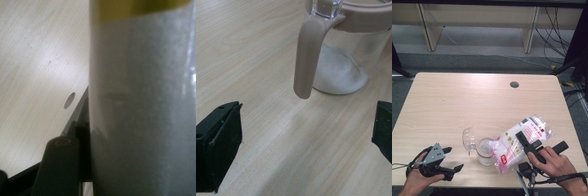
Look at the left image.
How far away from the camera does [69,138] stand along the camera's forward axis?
8.2 cm

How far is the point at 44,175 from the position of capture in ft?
0.21

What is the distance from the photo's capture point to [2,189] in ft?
0.21

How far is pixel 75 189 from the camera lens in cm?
5.8

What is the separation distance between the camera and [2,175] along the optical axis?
2.64 inches

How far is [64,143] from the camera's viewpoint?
7.9 centimetres

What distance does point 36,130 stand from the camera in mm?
377
